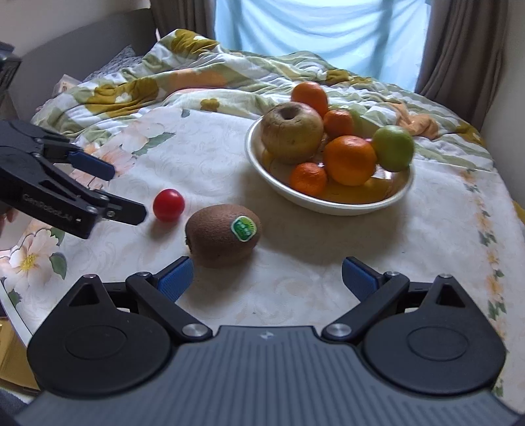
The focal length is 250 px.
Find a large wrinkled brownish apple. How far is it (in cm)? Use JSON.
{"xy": [292, 130], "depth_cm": 23.3}
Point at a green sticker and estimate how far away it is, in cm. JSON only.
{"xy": [243, 226], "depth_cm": 18.3}
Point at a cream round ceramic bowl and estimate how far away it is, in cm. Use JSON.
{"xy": [402, 181], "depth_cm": 23.6}
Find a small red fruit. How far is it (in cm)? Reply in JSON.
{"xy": [168, 203], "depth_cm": 21.5}
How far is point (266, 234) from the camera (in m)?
0.219
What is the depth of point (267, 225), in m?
0.226
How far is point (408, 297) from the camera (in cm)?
7.8
